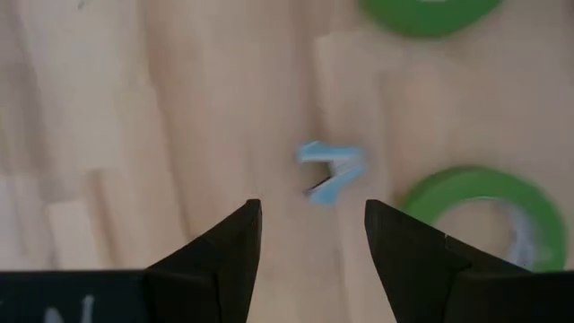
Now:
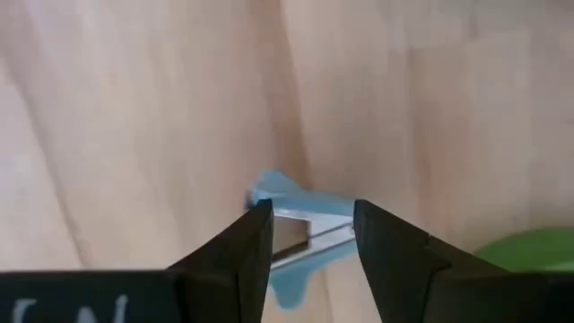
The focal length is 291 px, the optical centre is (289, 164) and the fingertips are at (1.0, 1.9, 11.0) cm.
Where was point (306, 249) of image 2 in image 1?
[331, 177]
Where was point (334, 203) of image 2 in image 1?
[345, 152]
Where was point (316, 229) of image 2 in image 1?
[336, 164]
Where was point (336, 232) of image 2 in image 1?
[349, 164]
